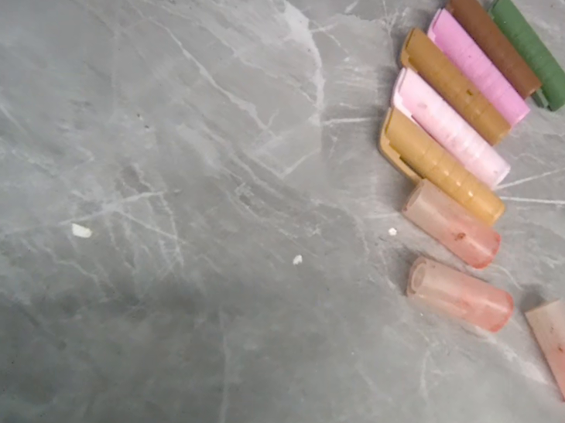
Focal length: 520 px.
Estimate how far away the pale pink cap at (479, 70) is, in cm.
21.6
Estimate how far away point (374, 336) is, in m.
0.183
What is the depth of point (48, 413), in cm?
14.5
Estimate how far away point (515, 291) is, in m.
0.208
